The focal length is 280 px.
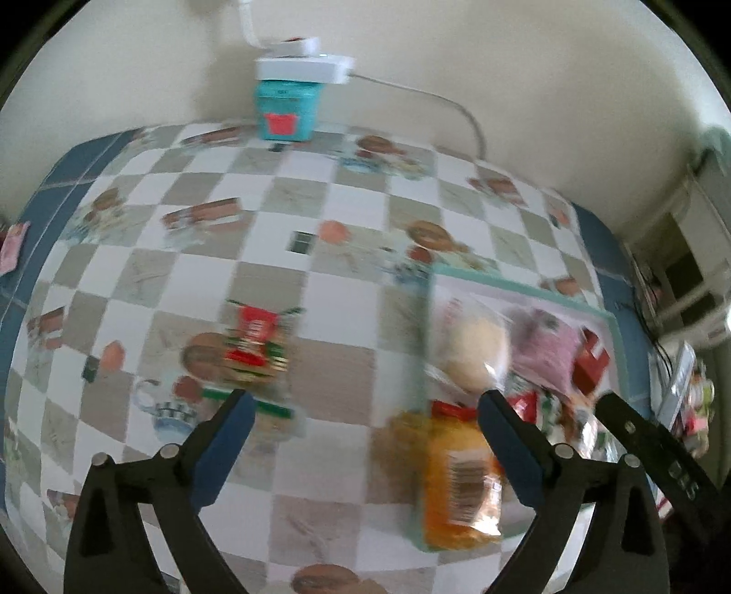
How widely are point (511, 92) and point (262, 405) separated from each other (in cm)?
49.4

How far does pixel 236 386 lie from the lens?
0.19 m

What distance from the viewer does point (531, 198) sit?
0.37m

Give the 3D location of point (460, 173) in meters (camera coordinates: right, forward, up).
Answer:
(0.138, 0.353, 0.202)

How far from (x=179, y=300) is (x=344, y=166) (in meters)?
0.24

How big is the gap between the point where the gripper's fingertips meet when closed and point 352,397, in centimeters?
8.1

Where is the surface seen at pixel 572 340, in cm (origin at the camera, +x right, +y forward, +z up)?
(19.8, 21.3, -2.5)

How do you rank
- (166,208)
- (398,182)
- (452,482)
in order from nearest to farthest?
(452,482), (166,208), (398,182)

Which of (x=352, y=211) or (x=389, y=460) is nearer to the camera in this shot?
(x=389, y=460)

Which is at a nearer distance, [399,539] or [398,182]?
[399,539]

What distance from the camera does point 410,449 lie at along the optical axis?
196mm

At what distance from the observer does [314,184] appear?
291 mm

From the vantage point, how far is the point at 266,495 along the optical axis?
0.16 m

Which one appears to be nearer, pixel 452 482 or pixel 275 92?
pixel 452 482

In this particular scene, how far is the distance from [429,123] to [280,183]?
249mm

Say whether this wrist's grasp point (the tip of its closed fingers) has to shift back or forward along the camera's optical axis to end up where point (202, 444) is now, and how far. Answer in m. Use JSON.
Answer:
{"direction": "back", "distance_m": 0.061}

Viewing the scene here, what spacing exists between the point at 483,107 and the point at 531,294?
11.49 inches

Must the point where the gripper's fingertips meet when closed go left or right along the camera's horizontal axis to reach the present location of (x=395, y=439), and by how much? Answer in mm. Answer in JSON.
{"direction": "right", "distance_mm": 24}

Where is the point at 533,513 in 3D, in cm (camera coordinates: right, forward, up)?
(16.2, 18.0, -19.1)

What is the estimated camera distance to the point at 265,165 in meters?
0.29

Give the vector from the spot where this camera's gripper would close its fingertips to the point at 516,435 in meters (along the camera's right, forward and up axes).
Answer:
(0.050, -0.055, -0.005)

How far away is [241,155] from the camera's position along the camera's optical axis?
0.978ft

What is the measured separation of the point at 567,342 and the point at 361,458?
20.6 centimetres

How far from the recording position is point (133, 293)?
7.86 inches

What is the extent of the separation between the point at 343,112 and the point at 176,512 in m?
0.46

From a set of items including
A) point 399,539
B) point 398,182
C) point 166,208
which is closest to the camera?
point 399,539

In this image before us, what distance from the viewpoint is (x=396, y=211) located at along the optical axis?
294 millimetres
